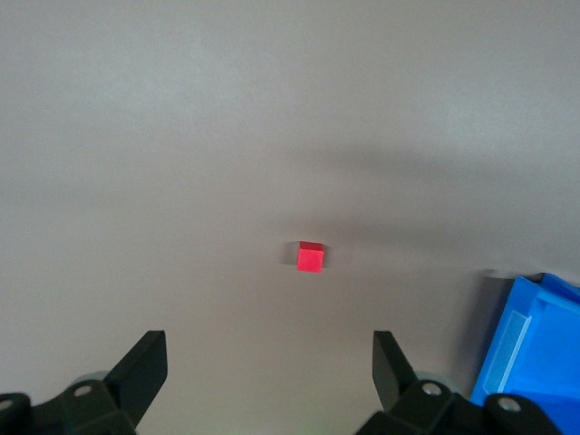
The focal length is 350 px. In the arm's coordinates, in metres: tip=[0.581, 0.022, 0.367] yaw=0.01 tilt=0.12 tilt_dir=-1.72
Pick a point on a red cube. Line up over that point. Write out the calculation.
Red cube: pixel (311, 253)
Going straight down, the gripper lands at: (290, 212)
Gap right in the picture ≈ 0.029 m
Gap up in the picture ≈ -0.056 m
Picture right, in the arm's axes = (cos(yaw), sin(yaw)) = (cos(0.01), sin(0.01)) = (1.000, 0.010)
Picture up, in the arm's axes = (-sin(yaw), cos(yaw)) = (-0.010, 1.000)
Move = gap right * picture right + gap up * picture up = 0.029 * (1.000, 0.010) + (-0.056) * (-0.010, 1.000) = (0.030, -0.056) m
New position = tip + move = (0.581, 0.022) + (0.030, -0.056) = (0.611, -0.034) m
Length of the move = sqrt(0.030^2 + (-0.056)^2) = 0.064 m
Lined up before the move (within 0.02 m)? 0.064 >= 0.02, so no
